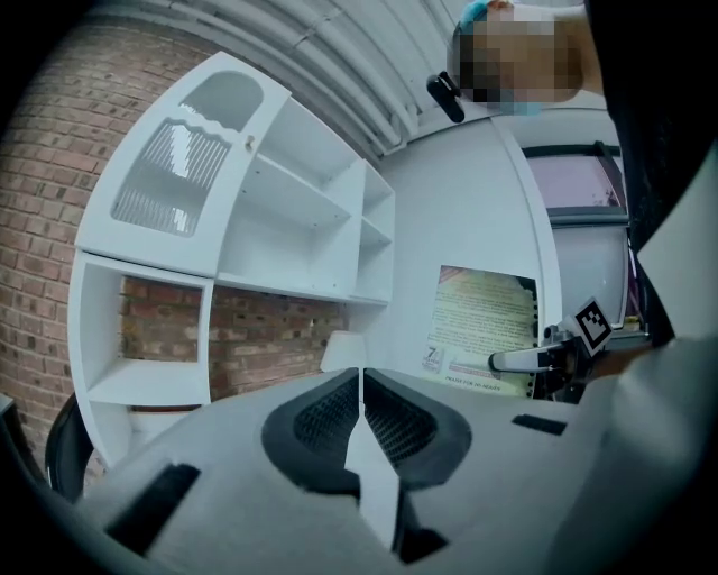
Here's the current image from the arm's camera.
Input: Which of pixel (254, 176) and pixel (260, 210) is the camera farther from? Tell me briefly.
Output: The more distant is pixel (260, 210).
Input: Which object, pixel (239, 348) or pixel (227, 158), has more distance to the camera? Tell me briefly.
Output: Pixel (239, 348), by depth.
Input: between pixel (296, 317) and pixel (420, 213) which is further from camera
Tell me briefly.
Output: Probably pixel (420, 213).
Input: Under 50 in from the camera, pixel (278, 325)? (yes/no)
Output: Yes.
Input: Give an estimate of the distance between pixel (296, 317) and pixel (227, 158). Answer in inches. Tell me briefly.
Output: Straight line: 26.2 in.
Input: how far between pixel (420, 213) and pixel (278, 325)
Answer in inches. Tell me briefly.
Output: About 44.4 in apart.
